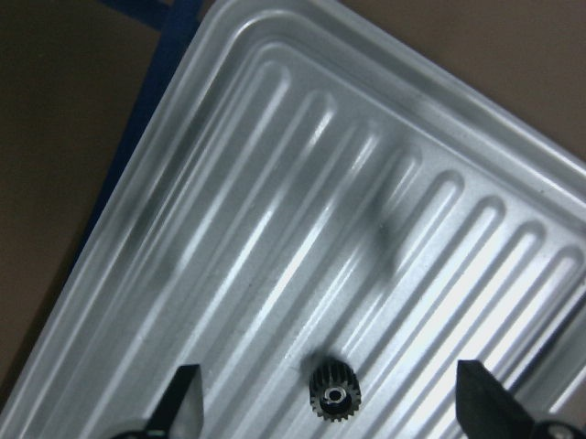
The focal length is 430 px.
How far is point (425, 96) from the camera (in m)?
0.164
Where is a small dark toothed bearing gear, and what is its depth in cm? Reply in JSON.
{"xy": [334, 389], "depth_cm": 18.1}
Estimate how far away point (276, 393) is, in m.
0.192
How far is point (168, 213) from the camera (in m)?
0.175
